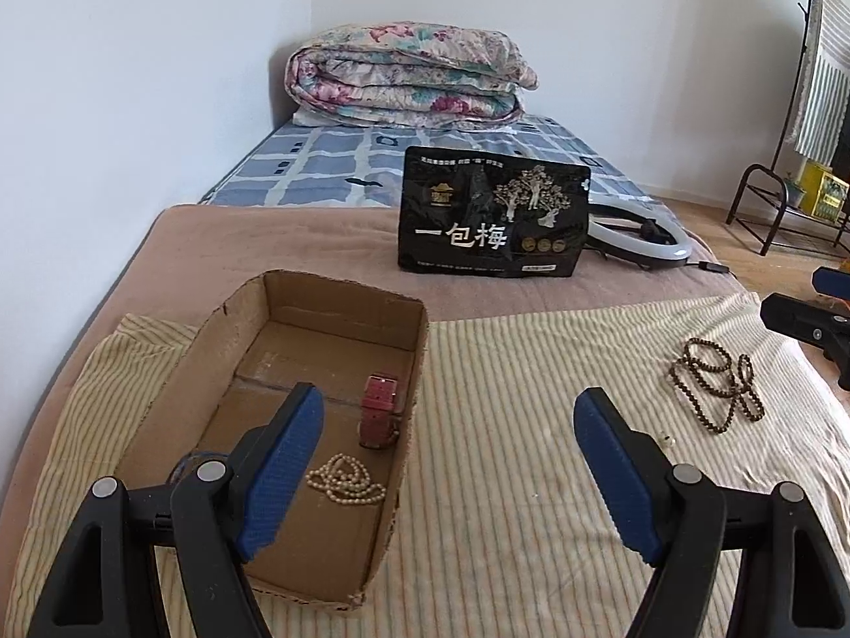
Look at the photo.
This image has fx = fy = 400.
### check: width of the black snack bag near (484, 213) < 8 cm? (Y/N)
N

### Please compute the straight-line distance between the clothes rack near (774, 198) and the black snack bag near (484, 213). Answer in centimeters.
194.0

### Does the cardboard box near (288, 328) or the black snack bag near (484, 213) sit farther from the camera?
black snack bag

### From this vantage point, how far off is the clothes rack near (774, 198)? Answer in centimeters.
148.8

